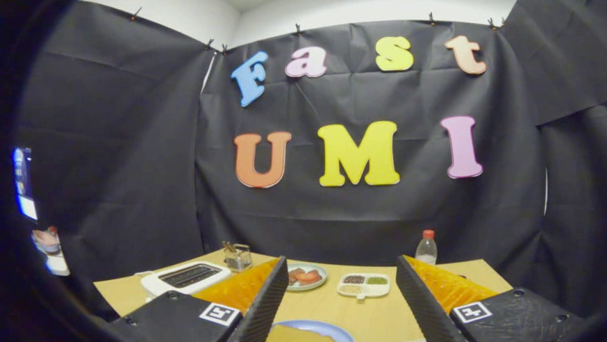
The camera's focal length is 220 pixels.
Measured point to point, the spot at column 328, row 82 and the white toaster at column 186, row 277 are 106.6 centimetres apart.
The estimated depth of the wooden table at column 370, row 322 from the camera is 40.0 centimetres.
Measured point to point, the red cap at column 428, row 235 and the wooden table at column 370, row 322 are 31.8 centimetres apart.
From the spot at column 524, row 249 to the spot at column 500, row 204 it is 32.7 centimetres.
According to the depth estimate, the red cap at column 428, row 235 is 51.8 centimetres from the camera.
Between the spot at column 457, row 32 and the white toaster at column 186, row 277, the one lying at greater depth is the spot at column 457, row 32.
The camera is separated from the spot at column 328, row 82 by 101.7 centimetres.
